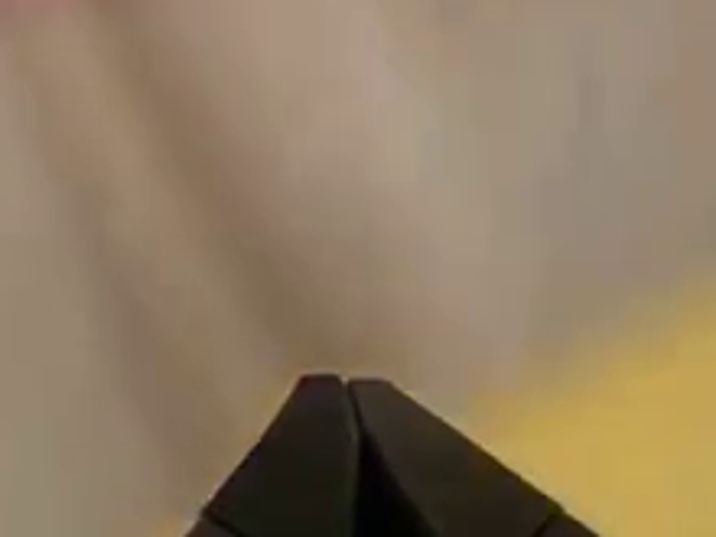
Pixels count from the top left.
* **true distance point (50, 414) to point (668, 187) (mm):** 98
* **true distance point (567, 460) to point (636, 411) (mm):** 12
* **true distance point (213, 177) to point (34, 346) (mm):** 38
